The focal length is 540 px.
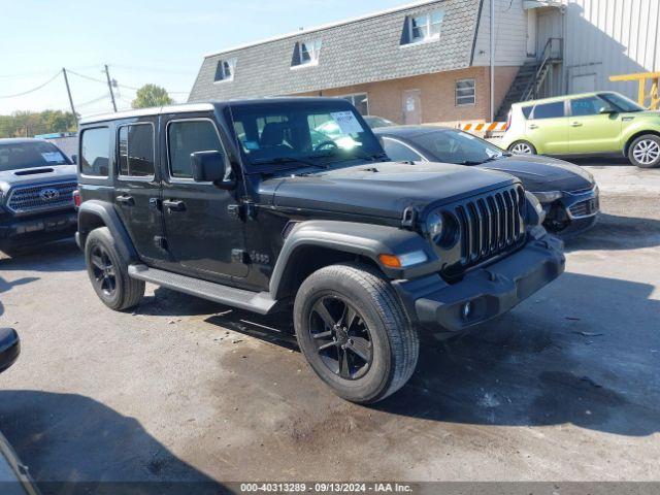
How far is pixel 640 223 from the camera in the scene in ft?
24.5

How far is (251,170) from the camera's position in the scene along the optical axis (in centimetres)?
404

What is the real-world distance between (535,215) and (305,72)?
76.0 ft

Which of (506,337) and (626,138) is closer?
(506,337)

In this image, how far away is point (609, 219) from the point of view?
780 cm

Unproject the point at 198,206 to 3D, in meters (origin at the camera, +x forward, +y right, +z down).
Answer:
(4.39, -1.07, -0.33)

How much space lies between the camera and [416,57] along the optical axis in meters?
22.1

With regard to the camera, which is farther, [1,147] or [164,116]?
[1,147]

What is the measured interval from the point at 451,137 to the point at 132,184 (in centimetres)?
420

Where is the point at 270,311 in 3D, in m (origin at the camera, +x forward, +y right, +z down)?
(3.92, -0.43, 0.47)

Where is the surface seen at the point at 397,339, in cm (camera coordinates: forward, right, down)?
(317, 40, 54)

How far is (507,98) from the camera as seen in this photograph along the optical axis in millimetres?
22266

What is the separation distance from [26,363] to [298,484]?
3.06 meters

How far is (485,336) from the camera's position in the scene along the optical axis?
440 centimetres

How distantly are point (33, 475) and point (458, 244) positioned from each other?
285cm

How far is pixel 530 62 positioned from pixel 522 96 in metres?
2.06

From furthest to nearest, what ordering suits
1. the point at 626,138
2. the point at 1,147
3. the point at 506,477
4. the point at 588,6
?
the point at 588,6 > the point at 626,138 > the point at 1,147 > the point at 506,477

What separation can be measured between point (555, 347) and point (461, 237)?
4.68ft

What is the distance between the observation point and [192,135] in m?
4.43

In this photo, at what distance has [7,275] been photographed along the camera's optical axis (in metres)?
7.74

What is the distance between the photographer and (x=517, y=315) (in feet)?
15.7

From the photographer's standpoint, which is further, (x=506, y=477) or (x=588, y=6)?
(x=588, y=6)

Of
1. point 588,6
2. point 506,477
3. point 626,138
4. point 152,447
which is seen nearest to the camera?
point 506,477
